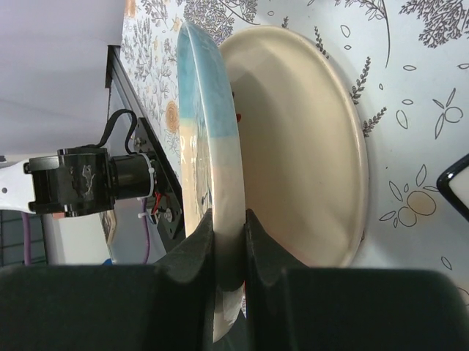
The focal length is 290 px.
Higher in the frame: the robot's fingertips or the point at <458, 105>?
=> the point at <458, 105>
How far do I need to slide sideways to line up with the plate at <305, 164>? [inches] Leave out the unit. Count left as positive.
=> -1.8
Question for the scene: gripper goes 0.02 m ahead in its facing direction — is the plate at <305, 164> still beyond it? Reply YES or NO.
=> YES
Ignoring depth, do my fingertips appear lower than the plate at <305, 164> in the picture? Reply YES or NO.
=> YES
